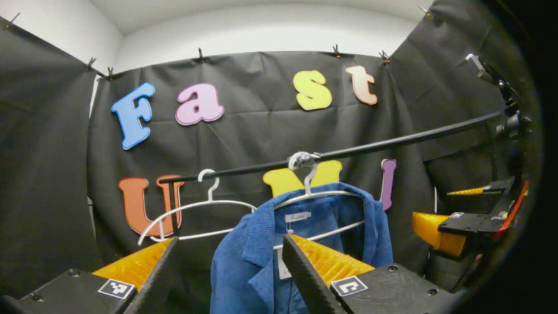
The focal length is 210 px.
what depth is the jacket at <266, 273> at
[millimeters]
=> 266 mm
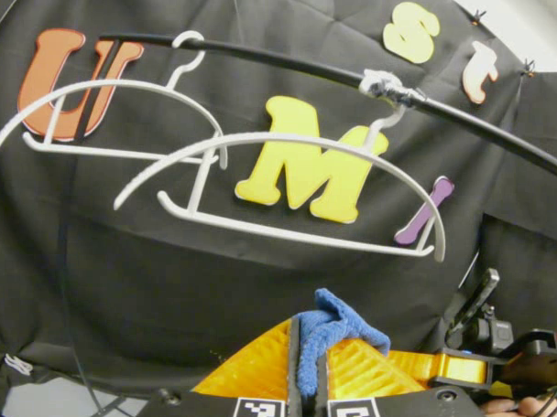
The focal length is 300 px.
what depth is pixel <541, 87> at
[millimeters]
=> 653 mm
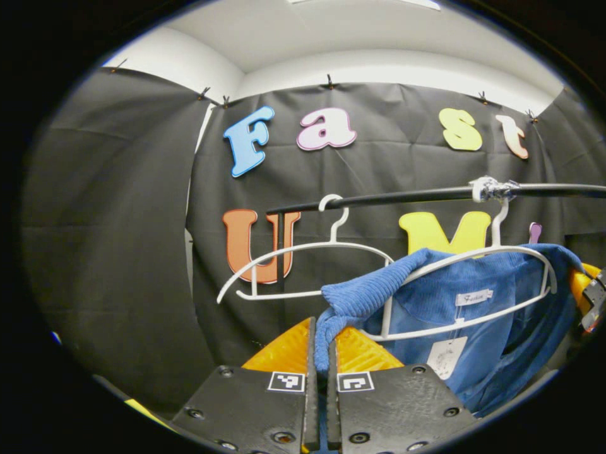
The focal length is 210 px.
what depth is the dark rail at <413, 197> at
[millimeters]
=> 213 mm
